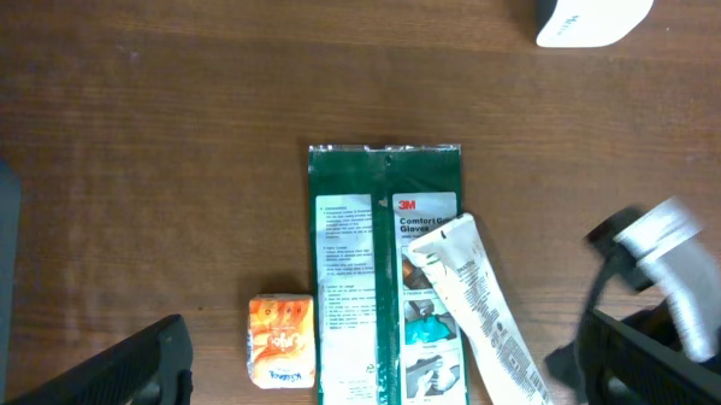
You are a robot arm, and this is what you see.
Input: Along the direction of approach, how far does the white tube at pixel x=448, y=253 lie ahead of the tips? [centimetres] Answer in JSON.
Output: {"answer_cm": 22.6}
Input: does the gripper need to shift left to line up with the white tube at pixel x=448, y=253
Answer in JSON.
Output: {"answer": false}
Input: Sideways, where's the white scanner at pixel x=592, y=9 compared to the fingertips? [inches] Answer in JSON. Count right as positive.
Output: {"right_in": 7.1}
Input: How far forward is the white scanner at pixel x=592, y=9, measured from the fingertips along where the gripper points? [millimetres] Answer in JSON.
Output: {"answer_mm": 304}
